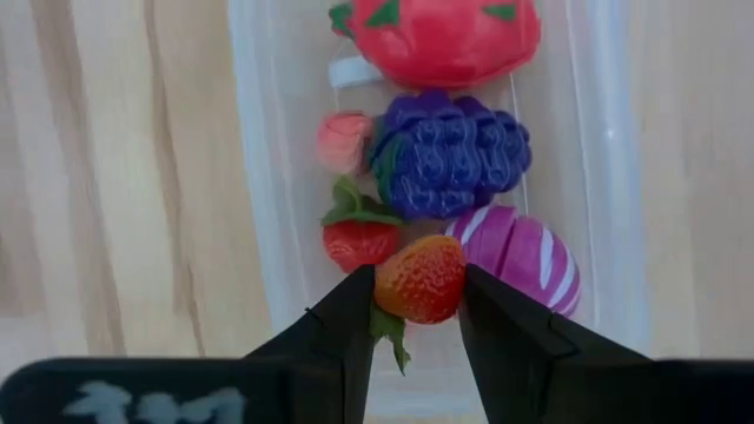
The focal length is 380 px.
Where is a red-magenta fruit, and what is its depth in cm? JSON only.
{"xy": [435, 35], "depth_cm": 12.7}
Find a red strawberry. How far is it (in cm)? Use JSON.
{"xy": [421, 279], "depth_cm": 9.1}
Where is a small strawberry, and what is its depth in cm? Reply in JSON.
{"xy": [359, 240], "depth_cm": 14.9}
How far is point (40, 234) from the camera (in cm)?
21.1
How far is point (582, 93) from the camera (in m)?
0.162
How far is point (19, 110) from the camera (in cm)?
20.8
